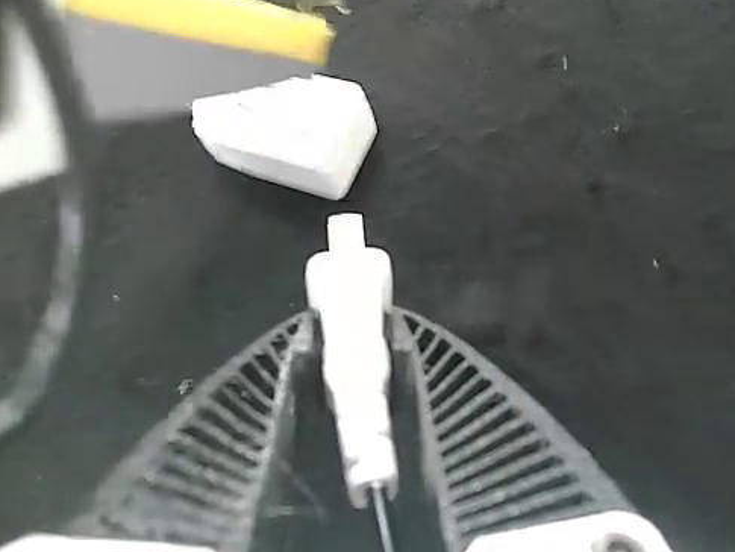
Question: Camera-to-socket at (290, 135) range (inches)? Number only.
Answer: 7.9

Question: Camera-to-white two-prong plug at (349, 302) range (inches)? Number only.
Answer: 5.0

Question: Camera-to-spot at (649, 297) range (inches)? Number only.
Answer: 7.3

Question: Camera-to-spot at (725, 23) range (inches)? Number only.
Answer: 8.3

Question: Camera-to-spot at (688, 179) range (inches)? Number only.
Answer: 7.7

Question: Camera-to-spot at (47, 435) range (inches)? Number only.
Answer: 7.9

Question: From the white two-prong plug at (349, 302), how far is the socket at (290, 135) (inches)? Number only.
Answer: 3.5

